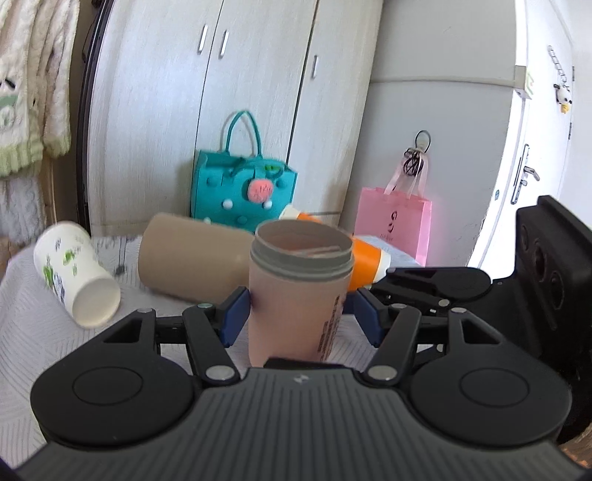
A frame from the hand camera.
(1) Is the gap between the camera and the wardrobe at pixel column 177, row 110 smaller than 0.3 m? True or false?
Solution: False.
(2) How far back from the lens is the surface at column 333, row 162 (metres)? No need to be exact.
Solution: 1.15 m.
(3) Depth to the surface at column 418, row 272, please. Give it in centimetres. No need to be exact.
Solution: 20 cm.
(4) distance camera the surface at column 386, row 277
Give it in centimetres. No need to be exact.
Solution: 21 cm.
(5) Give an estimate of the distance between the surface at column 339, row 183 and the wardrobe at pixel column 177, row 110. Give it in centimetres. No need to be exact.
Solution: 75 cm.
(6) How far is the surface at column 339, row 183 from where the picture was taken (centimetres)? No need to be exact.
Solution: 122 cm.
